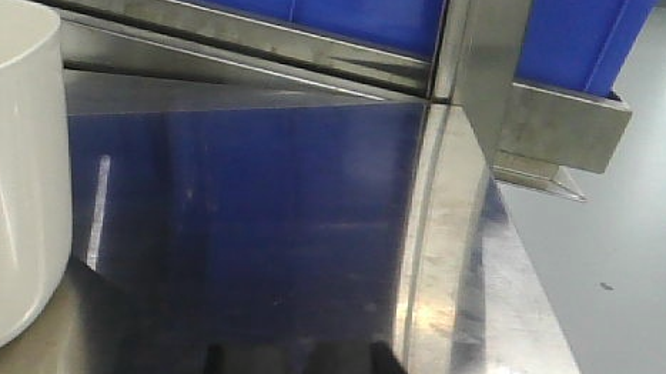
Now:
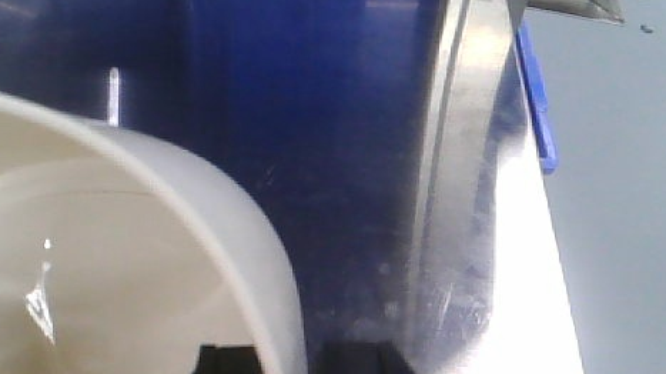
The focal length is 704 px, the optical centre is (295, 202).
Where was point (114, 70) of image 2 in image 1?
[105, 159]
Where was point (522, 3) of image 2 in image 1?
[491, 155]
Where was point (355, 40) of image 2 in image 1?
[338, 153]
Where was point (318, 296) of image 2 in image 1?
[302, 325]
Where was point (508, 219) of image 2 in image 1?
[497, 278]
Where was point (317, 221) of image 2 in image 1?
[301, 270]
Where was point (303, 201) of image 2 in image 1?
[286, 255]
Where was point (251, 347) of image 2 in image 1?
on the gripper
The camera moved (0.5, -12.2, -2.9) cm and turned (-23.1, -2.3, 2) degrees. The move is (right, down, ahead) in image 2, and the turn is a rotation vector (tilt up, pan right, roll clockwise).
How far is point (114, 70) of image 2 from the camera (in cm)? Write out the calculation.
In image 1: (105, 159)
Lens distortion: small
Corrected for the turn = (105, 159) rotated by (23.1, 2.3, -2) degrees = (109, -141)
Disparity in y = -141 - 70 = -211 px
Pixels from centre = -141 - 202 = -343 px
Depth = (focal length · move down - pixels from centre · move ahead) / disparity = (704 · (-12.2) - (-343) · (-2.9)) / (-211) = (-8588.8 - 994.7) / (-211) = -9583.5 / (-211) = 45.4 cm
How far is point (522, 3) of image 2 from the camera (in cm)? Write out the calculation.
In image 1: (491, 155)
Lens distortion: small
Corrected for the turn = (491, 155) rotated by (23.1, 2.3, -2) degrees = (541, -167)
Disparity in y = -167 - 3 = -170 px
Pixels from centre = -167 - 202 = -369 px
Depth = (focal length · move down - pixels from centre · move ahead) / disparity = (704 · (-12.2) - (-369) · (-2.9)) / (-170) = (-8588.8 - 1070.1) / (-170) = -9658.9 / (-170) = 56.8 cm
